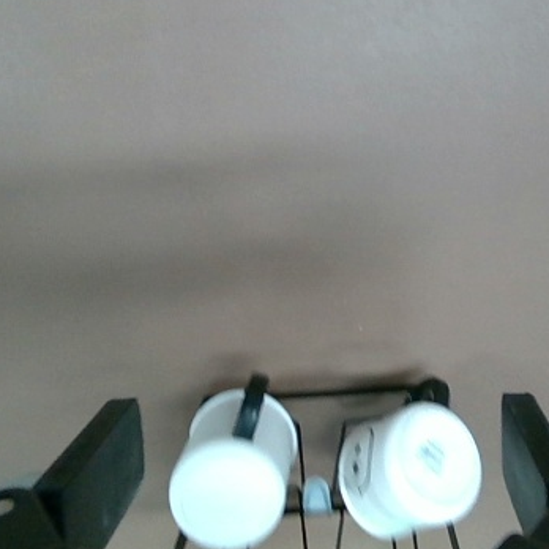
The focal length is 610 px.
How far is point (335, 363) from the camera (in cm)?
59.9
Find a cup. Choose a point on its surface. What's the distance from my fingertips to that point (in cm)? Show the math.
Where the fingertips would meet: pixel (323, 406), depth ≈ 16.4 cm
Cup: pixel (231, 472), depth ≈ 45.1 cm
Forward = object depth - fingertip depth = 45.1 - 16.4 = 28.7 cm
Right of the fingertips ≈ -8.8 cm
Down from the fingertips ≈ 15.5 cm
Distance = √(forward² + right² + down²) = √(28.7² + (-8.8)² + 15.5²) = 33.8 cm
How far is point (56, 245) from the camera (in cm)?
56.3
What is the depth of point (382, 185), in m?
0.57
